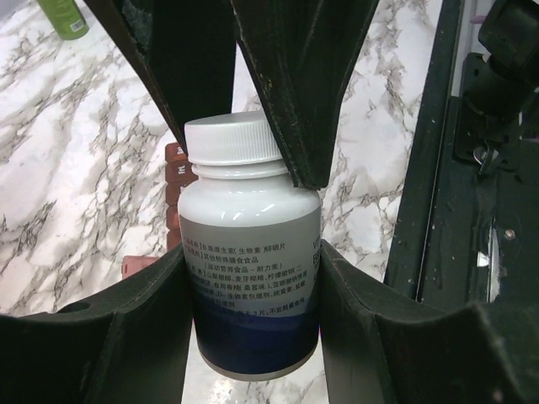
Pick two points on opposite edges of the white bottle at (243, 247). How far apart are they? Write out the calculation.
Physical span ≈ 4.4 cm
Edge pixels: (185, 254), (319, 238)
Span in the image = √((319 - 185)² + (254 - 238)²) = 135 px
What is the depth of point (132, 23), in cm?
9.4
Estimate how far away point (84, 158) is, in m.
0.412
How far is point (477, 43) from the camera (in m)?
0.495
